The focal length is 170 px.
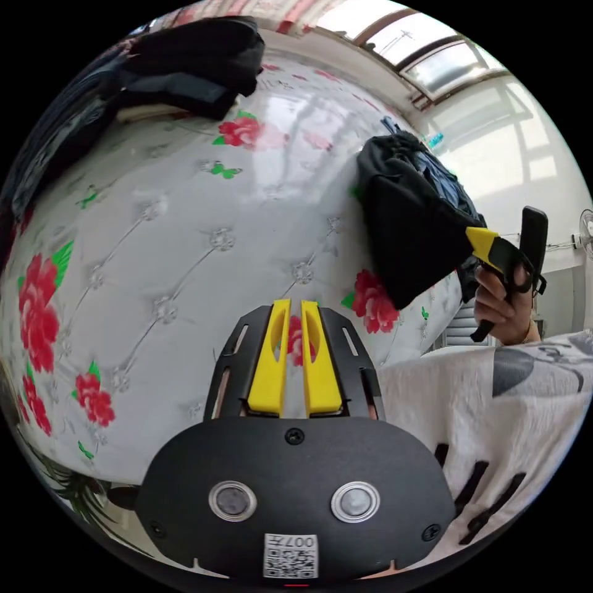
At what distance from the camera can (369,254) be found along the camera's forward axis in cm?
31.0

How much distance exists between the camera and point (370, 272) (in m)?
0.293

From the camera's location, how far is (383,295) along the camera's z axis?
297 mm

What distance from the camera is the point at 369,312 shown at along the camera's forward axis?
0.277 meters

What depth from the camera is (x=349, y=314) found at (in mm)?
260
